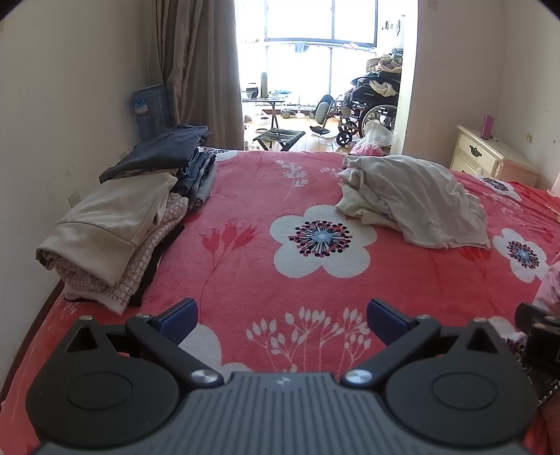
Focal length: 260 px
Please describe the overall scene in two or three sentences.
A red floral cover is spread across the foreground, with folded fabrics stacked at the left and a pale grey cloth lying toward the far right. Two dark gripper fingers extend into the lower part of the view. Beyond a grey-brown curtain, a bright area with large windows contains a wheelchair and other items.
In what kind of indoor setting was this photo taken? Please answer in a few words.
A bedroom
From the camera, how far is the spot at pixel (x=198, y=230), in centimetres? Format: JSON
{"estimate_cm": 59.1}
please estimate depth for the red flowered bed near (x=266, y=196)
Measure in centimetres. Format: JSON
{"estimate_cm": 69.9}
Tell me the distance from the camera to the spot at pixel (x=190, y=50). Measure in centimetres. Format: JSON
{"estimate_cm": 134.7}
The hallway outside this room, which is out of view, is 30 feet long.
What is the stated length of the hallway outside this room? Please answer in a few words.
30 feet
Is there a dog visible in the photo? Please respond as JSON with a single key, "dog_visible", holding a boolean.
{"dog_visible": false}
